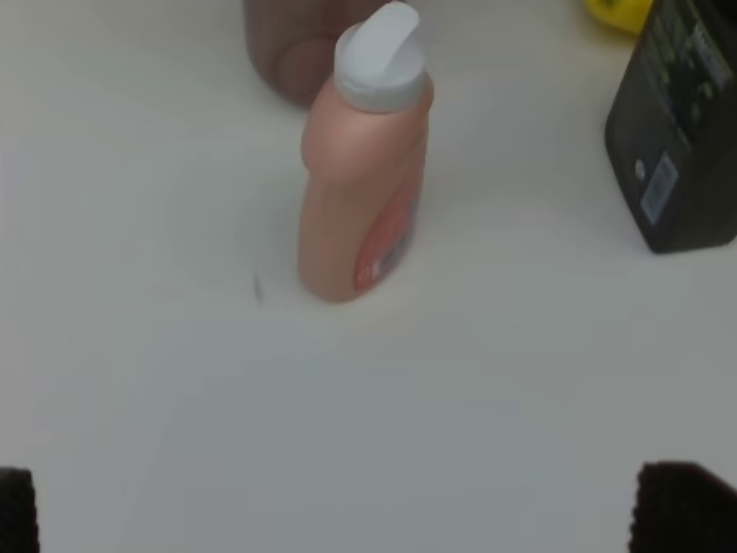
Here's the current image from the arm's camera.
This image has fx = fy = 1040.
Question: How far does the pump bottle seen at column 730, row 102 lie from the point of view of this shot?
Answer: 12 inches.

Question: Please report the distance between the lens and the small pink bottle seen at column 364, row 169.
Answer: 12 inches.

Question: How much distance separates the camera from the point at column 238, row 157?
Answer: 15 inches.

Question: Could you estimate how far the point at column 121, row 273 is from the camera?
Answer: 14 inches.

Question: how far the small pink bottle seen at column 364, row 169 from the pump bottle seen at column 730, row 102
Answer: 4 inches.

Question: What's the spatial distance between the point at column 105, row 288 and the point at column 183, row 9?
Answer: 5 inches.

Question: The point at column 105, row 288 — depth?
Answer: 14 inches.

